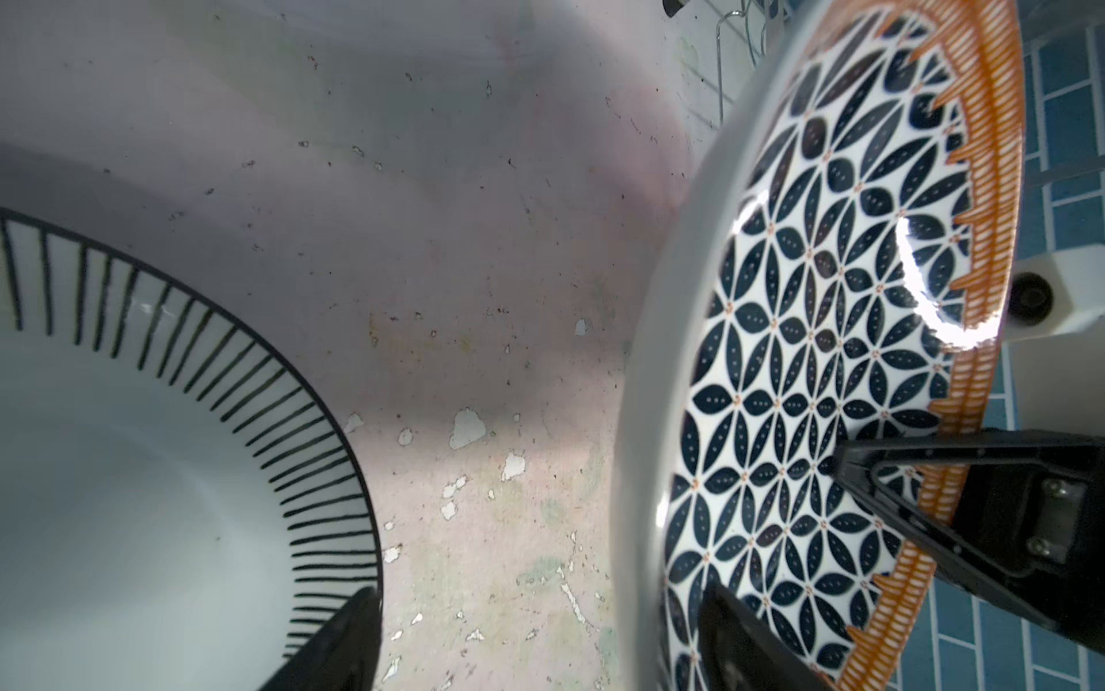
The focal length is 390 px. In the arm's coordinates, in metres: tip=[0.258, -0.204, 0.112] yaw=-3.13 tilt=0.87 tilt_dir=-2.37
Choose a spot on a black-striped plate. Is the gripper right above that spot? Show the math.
Black-striped plate: at (190, 540)
Spot straight below the gripper: (394, 509)
Error right in the picture ≈ -0.068 m
Error up in the picture ≈ 0.001 m
Picture right, in the arm's axes = (cos(yaw), sin(yaw)) = (cos(-3.13), sin(-3.13)) = (-1.000, -0.012)
Picture up, in the arm's axes = (-sin(yaw), cos(yaw)) = (0.012, -1.000)
Move = error right × picture right + error up × picture up = -0.068 × (-1.000, -0.012) + 0.001 × (0.012, -1.000) = (0.068, 0.000) m
Goal = tip + move = (0.258, -0.204) + (0.068, 0.000) = (0.326, -0.204) m
Length of the move = √(0.068² + 0.000²) = 0.068 m
Lined up (within 0.02 m)? 0.068 ≥ 0.02, so no
